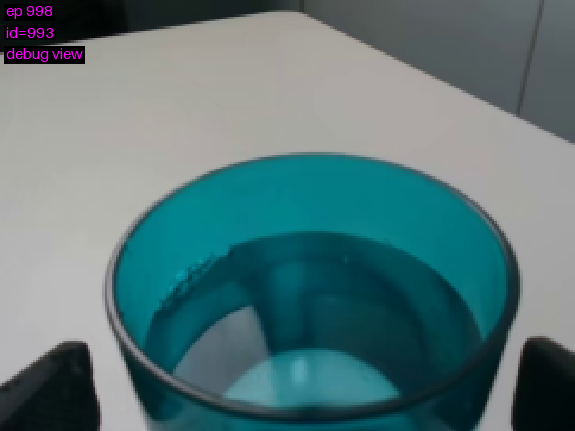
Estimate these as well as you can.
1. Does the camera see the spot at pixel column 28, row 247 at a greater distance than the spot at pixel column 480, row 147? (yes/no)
No.
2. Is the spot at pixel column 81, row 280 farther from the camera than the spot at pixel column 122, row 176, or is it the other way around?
The spot at pixel column 122, row 176.
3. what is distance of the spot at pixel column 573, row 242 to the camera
Approx. 25.2 cm.
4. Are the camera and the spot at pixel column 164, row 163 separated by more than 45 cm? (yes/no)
No.
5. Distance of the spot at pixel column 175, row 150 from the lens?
Approx. 34.0 cm.
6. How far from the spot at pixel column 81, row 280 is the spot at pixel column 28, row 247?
Approx. 4.2 cm.
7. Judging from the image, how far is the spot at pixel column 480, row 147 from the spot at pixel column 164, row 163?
Approx. 19.0 cm.
